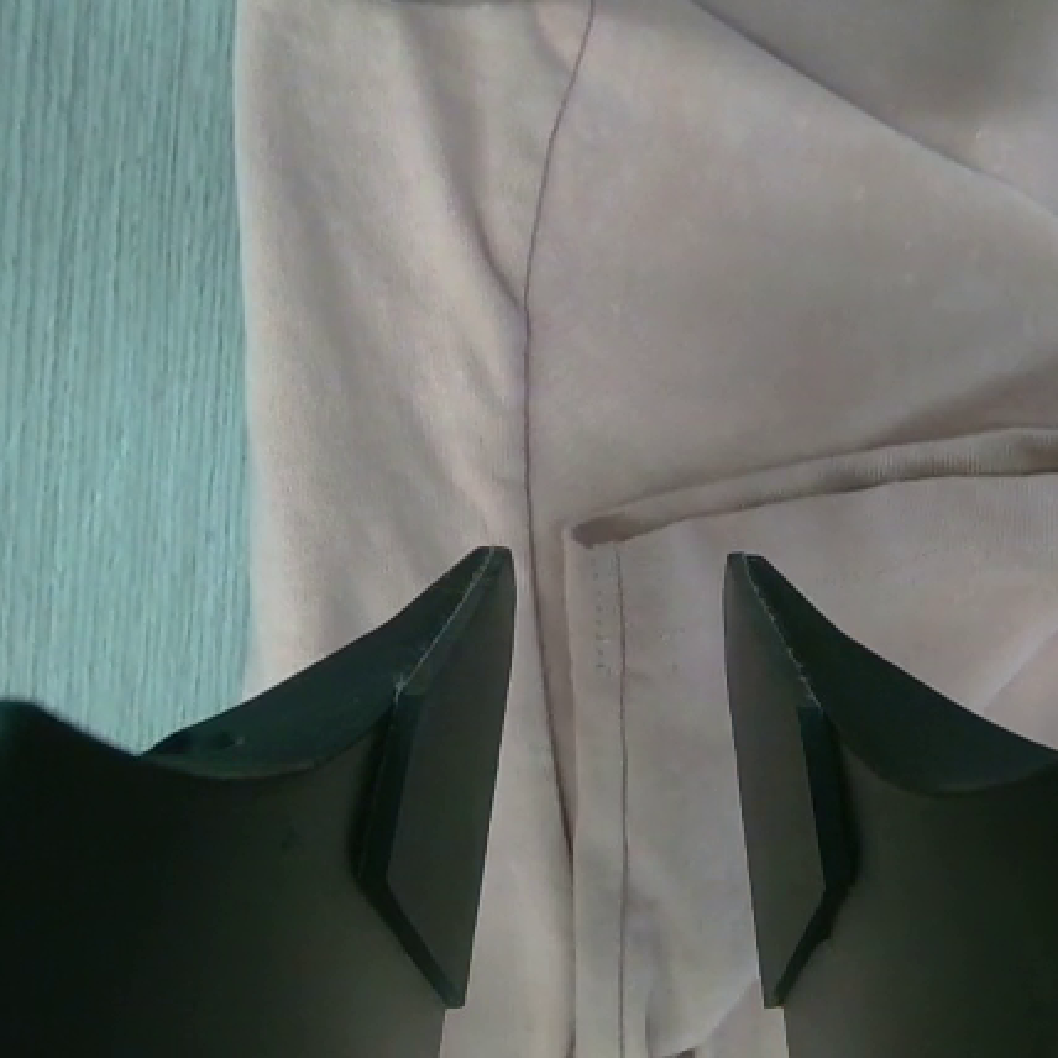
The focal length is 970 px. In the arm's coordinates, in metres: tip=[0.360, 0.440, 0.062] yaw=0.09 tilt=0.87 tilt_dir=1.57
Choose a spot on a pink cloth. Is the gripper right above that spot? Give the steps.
Pink cloth: pixel (977, 297)
Spot straight below the gripper: (601, 563)
Gap right in the picture ≈ 0.075 m
Gap up in the picture ≈ 0.050 m
Picture right, in the arm's axes = (cos(yaw), sin(yaw)) = (cos(0.09), sin(0.09)) = (0.996, 0.090)
Picture up, in the arm's axes = (-sin(yaw), cos(yaw)) = (-0.090, 0.996)
Move = gap right * picture right + gap up * picture up = 0.075 * (0.996, 0.090) + 0.050 * (-0.090, 0.996) = (0.070, 0.057) m
Target = tip + move = (0.360, 0.440) + (0.070, 0.057) = (0.430, 0.497) m
Distance to move = sqrt(0.070^2 + 0.057^2) = 0.090 m
Lined up (within 0.02 m)? 0.090 >= 0.02, so no
